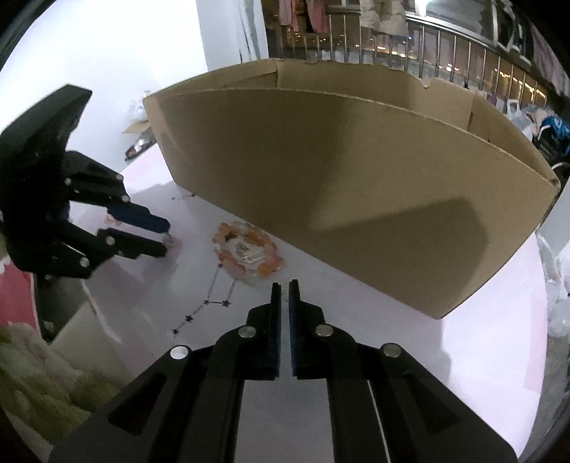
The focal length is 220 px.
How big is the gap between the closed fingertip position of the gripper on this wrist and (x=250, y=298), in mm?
29

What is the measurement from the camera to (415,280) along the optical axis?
106 millimetres

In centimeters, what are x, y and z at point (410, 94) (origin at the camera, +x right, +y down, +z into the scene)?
(15.4, -17.1, 18.9)

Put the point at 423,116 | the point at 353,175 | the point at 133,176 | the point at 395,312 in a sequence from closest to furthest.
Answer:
the point at 423,116 < the point at 353,175 < the point at 395,312 < the point at 133,176

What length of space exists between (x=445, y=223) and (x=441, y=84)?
0.220 meters

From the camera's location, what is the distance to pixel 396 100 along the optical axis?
8.10 inches

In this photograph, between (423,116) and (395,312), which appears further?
(395,312)

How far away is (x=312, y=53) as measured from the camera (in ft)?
5.588

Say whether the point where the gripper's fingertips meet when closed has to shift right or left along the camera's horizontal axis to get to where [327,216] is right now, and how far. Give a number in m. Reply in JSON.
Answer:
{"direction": "right", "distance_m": 0.023}

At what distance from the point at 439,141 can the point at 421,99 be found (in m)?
0.218

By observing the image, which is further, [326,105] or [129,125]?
[129,125]

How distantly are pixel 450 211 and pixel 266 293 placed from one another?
0.394ft

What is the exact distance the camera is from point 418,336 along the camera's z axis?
0.371ft

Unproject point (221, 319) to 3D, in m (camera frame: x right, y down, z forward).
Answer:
(-0.042, 0.056, 0.138)

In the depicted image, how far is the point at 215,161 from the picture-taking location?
0.146m

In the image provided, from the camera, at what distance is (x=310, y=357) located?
7.1cm

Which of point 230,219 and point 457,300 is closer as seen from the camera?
point 457,300

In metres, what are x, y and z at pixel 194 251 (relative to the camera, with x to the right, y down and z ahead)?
(-0.075, 0.013, 0.176)

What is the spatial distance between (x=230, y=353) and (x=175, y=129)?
0.551 ft

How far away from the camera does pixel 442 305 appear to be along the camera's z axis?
0.103 meters

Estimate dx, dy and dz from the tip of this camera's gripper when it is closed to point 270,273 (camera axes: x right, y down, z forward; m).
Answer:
(-0.010, -0.010, 0.023)

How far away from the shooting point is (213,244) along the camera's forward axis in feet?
0.578

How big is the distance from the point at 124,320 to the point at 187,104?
0.174 m

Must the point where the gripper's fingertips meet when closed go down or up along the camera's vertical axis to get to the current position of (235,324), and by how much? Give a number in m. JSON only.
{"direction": "down", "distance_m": 0.022}

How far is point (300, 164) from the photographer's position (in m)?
0.101

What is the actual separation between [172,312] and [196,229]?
8.0 centimetres

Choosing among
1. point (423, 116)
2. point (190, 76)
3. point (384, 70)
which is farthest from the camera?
point (190, 76)
